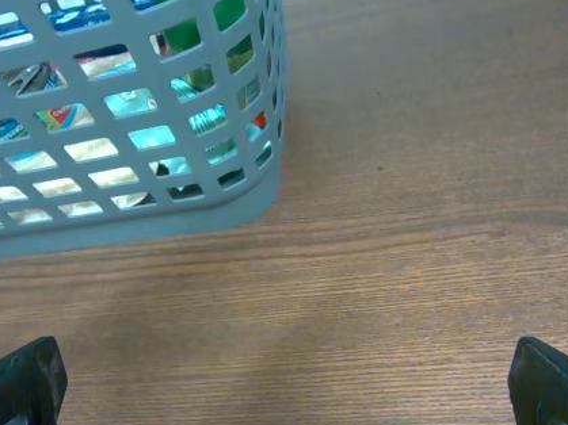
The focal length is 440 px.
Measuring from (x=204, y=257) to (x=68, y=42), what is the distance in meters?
0.157

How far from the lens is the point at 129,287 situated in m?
0.296

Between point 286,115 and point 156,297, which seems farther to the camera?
point 286,115

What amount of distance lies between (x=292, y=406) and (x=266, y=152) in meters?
0.151

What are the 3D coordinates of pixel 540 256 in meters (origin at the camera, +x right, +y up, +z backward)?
(0.143, -0.025, -0.243)

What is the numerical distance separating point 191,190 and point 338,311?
0.119 meters

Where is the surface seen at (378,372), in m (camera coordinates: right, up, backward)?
(0.048, -0.081, -0.223)

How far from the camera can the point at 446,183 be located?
0.292 metres

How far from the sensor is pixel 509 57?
14.45 inches

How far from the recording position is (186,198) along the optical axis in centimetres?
28.1

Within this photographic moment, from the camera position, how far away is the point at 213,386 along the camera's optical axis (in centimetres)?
23.8

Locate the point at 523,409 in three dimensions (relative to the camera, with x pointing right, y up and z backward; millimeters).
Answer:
(49, -40, -90)

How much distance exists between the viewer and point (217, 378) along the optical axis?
24.1cm

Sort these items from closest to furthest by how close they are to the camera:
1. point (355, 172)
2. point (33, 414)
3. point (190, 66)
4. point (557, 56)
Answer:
point (33, 414) → point (190, 66) → point (355, 172) → point (557, 56)

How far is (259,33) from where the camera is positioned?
0.220m

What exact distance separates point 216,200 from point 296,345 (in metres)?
0.103

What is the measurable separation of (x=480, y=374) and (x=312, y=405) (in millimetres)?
83

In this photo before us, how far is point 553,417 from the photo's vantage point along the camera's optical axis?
8.0 centimetres

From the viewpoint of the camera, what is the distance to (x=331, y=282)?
264 millimetres

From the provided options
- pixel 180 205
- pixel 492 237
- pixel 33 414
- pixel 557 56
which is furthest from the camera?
pixel 557 56

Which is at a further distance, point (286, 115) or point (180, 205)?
point (286, 115)

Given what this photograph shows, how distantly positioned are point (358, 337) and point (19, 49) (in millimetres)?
212

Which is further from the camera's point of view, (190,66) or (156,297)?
(156,297)
